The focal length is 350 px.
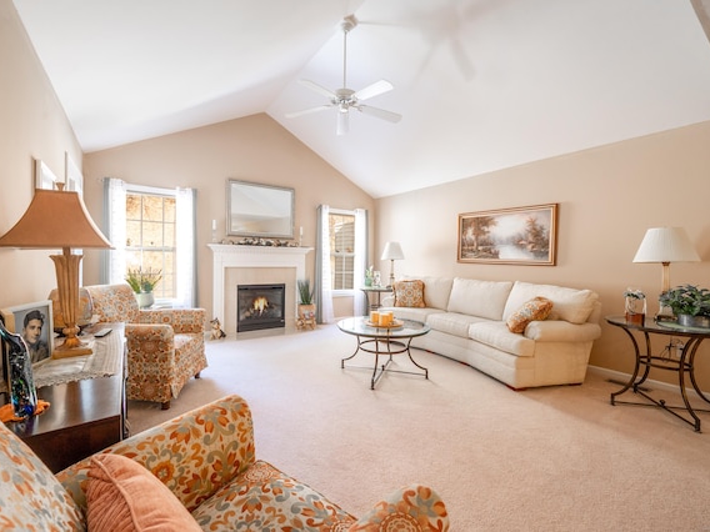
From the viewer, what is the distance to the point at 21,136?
1.91m

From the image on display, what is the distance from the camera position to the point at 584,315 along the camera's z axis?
11.6 ft

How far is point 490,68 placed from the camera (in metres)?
3.47

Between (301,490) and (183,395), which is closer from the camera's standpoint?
(301,490)

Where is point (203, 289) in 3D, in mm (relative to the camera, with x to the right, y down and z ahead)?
(-2251, 340, 5111)

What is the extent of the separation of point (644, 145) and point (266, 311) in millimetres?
5176

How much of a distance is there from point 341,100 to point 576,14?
193 centimetres

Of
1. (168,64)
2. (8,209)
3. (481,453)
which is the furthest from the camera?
(168,64)

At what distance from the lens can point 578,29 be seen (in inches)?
113

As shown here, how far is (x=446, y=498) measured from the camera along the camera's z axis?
1.86 m

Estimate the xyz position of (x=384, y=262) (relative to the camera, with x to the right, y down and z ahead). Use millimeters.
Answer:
(556, -62, 6838)

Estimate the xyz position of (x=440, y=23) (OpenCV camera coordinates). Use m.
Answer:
(0.76, -2.18, 3.17)

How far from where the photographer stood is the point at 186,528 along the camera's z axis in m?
0.65

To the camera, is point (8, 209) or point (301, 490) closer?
point (301, 490)

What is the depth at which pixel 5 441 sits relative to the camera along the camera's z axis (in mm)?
677

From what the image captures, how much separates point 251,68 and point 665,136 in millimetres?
4057

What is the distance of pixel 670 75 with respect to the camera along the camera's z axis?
2961mm

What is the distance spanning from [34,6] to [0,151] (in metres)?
0.80

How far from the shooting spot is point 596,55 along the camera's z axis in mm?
3004

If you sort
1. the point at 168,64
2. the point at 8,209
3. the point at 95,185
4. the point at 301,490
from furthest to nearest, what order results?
the point at 95,185, the point at 168,64, the point at 8,209, the point at 301,490

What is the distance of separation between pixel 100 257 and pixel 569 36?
17.7ft

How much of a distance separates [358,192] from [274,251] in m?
2.14

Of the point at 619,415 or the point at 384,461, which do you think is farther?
the point at 619,415
